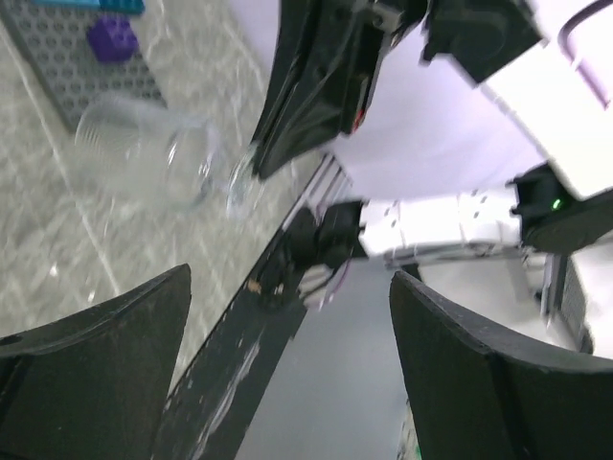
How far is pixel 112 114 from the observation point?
0.233m

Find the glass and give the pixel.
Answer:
(145,154)

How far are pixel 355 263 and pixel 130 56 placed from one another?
543 millimetres

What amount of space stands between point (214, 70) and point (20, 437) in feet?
1.981

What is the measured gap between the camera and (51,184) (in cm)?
36.0

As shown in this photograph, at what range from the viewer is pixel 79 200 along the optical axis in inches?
14.90

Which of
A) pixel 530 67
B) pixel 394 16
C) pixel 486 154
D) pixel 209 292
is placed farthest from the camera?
pixel 486 154

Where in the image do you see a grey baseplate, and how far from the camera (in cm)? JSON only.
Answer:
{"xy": [67, 67], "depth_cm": 38.2}

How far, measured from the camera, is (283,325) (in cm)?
56.6

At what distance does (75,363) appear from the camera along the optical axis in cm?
7.5

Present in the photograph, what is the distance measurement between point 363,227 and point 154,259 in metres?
0.266

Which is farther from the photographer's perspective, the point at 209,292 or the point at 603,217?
the point at 209,292

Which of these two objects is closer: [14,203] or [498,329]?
[498,329]

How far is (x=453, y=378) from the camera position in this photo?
85 millimetres

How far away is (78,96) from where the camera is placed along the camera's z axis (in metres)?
0.384

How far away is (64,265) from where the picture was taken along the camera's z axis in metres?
0.353

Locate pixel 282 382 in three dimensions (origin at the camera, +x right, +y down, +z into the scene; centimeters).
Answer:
(-3.3, 21.6, 53.6)

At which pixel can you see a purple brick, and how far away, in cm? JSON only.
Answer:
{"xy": [113, 39], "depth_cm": 38.9}

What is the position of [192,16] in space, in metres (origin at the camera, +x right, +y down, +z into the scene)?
(-0.175, -0.334, 0.576)

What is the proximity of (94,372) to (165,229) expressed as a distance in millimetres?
388
